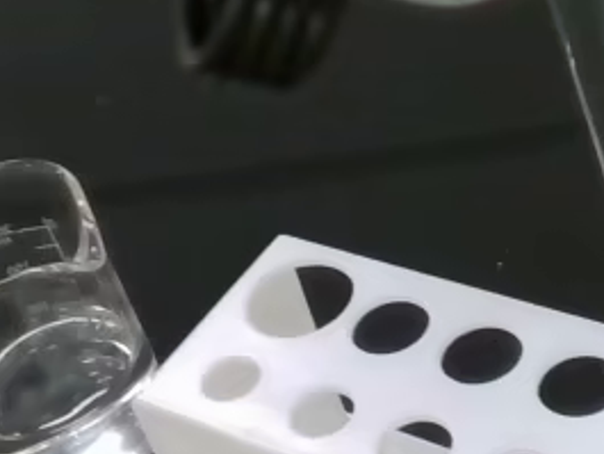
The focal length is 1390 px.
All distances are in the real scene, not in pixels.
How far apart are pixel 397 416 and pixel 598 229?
192mm

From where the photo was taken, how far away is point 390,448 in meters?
0.35

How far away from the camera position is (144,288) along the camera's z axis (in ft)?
1.82

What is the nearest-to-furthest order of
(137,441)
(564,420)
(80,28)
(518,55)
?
1. (564,420)
2. (137,441)
3. (518,55)
4. (80,28)

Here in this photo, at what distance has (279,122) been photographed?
61.9 cm

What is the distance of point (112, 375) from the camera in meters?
0.47

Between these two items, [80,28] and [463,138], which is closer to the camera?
[463,138]

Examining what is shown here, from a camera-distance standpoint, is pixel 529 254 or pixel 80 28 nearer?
pixel 529 254

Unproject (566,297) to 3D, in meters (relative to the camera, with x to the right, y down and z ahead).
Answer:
(0.094, 0.025, 0.494)

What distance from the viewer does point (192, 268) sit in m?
0.56

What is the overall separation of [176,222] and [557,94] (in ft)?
0.56

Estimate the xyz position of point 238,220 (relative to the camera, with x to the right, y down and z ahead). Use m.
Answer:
(-0.026, -0.003, 0.573)

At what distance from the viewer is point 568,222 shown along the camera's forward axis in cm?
52.3

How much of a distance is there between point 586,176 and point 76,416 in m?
0.21

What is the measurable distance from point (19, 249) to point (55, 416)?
60 millimetres

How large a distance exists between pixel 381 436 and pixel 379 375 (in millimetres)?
21

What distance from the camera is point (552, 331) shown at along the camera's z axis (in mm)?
360

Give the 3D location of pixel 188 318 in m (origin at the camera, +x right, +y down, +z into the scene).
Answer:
(-0.043, 0.035, 0.537)

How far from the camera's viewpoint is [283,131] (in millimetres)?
614

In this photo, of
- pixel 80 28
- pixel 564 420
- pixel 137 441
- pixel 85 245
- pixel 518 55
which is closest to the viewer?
pixel 564 420

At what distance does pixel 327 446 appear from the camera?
35.1cm

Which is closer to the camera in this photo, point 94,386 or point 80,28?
point 94,386

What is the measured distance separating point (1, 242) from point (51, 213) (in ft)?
0.08
